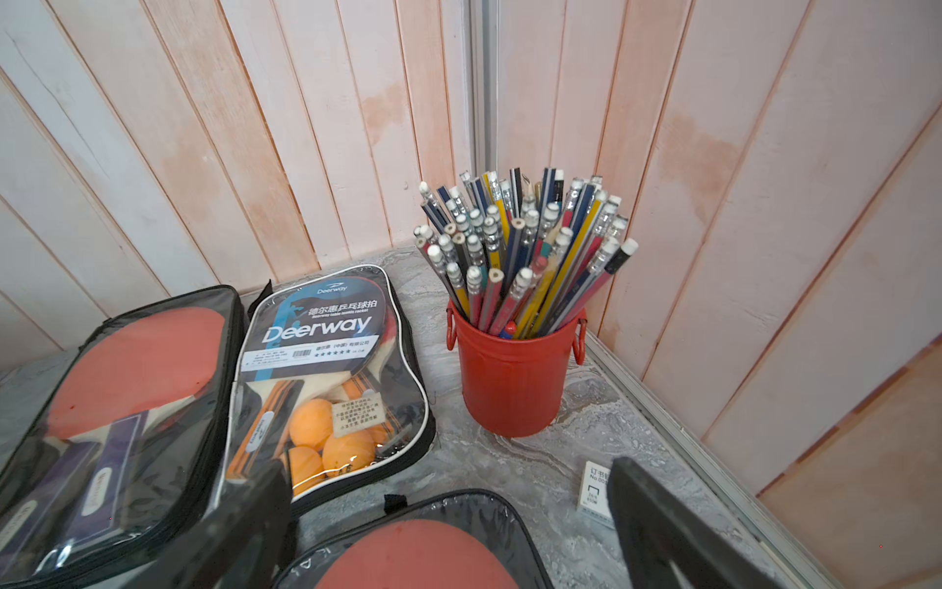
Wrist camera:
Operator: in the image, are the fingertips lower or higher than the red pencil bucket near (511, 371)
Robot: Lower
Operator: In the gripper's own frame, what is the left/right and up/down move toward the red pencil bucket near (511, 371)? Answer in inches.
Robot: Right 1.5 in, down 2.4 in
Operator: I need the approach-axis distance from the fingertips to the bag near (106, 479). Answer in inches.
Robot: 4.3 in
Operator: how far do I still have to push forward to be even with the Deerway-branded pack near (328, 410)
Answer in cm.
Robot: 15.2 cm
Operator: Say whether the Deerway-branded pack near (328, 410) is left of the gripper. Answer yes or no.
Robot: Yes
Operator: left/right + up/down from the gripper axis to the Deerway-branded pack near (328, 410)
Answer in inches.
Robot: Left 4.4 in, down 5.0 in
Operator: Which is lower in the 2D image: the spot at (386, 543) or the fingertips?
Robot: The spot at (386, 543)
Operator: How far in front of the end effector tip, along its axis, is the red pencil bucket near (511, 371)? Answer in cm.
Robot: 12.0 cm
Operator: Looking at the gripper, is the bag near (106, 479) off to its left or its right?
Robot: Left
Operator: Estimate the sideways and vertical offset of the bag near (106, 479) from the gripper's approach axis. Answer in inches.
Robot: Left 11.1 in, down 6.2 in
